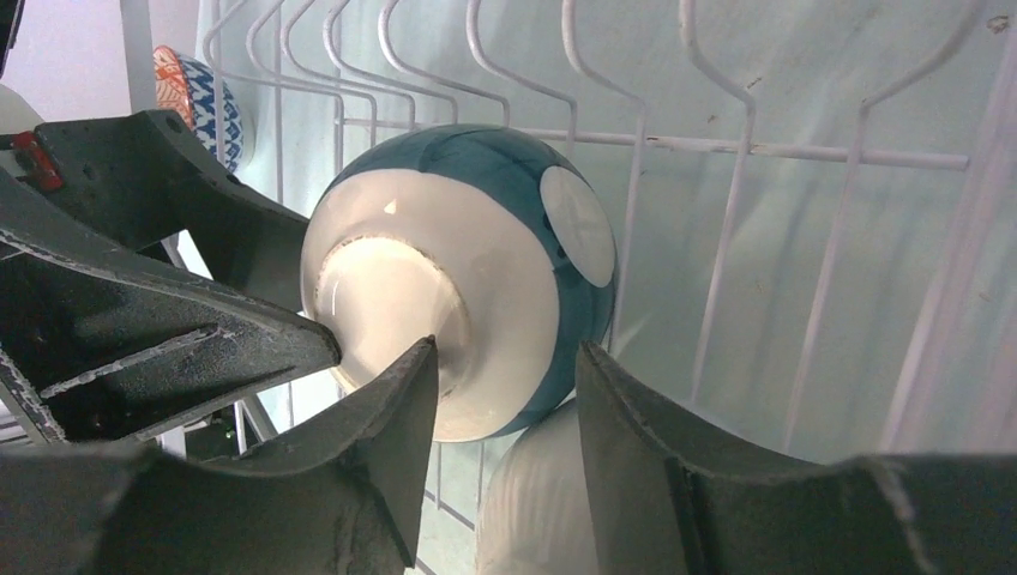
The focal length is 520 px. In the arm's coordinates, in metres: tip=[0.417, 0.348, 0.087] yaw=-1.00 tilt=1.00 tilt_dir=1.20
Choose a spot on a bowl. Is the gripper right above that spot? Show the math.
Bowl: pixel (457, 254)
Spot straight below the gripper: (513, 344)
Gap right in the picture ≈ -0.012 m
Gap up in the picture ≈ 0.026 m
Picture right, in the arm's axes = (cos(yaw), sin(yaw)) = (cos(-1.00), sin(-1.00)) = (0.540, -0.841)
Picture up, in the arm's axes = (-sin(yaw), cos(yaw)) = (0.841, 0.540)
Move = gap right × picture right + gap up × picture up = -0.012 × (0.540, -0.841) + 0.026 × (0.841, 0.540) = (0.015, 0.024) m
Goal = tip + move = (0.417, 0.348) + (0.015, 0.024) = (0.432, 0.372) m
Distance to move = √(0.015² + 0.024²) = 0.028 m
Lined up (within 0.02 m)? 0.028 ≥ 0.02, so no
